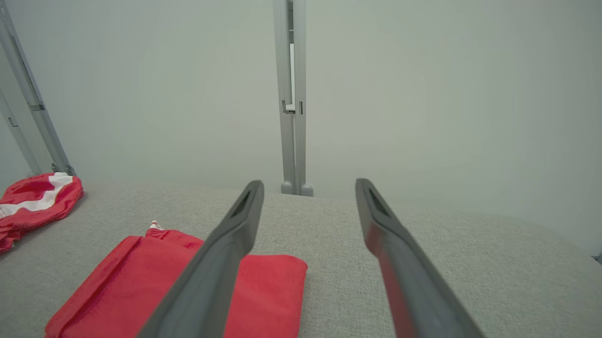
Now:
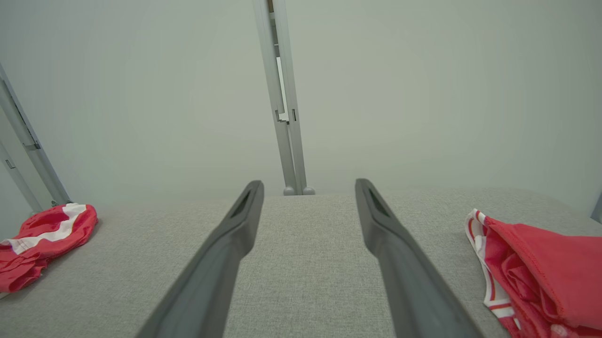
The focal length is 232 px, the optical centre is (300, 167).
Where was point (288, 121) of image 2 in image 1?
[294, 113]
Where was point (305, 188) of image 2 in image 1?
[304, 185]
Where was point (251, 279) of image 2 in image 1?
hidden
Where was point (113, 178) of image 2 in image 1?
[112, 149]
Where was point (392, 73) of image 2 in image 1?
[412, 76]
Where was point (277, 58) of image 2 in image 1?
[291, 45]
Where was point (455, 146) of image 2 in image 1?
[468, 163]
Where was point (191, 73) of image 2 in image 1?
[199, 50]
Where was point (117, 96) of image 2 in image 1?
[122, 66]
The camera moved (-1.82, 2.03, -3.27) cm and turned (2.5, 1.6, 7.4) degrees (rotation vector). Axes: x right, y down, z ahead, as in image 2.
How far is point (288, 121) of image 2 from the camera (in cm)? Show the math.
Same point in image 1: (294, 113)
Lens distortion: small
With the camera's turn undone = (294, 113) rotated by (-2.5, -1.6, -7.4) degrees = (281, 125)
Shift in x = 281 - 288 = -7 px, too small to triangulate
Depth ≈ 71.5 cm
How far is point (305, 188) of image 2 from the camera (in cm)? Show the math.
Same point in image 1: (304, 185)
Lens distortion: small
With the camera's turn undone = (304, 185) rotated by (-2.5, -1.6, -7.4) degrees = (300, 195)
Shift in y = 195 - 188 = 7 px, too small to triangulate
Depth ≈ 79.0 cm
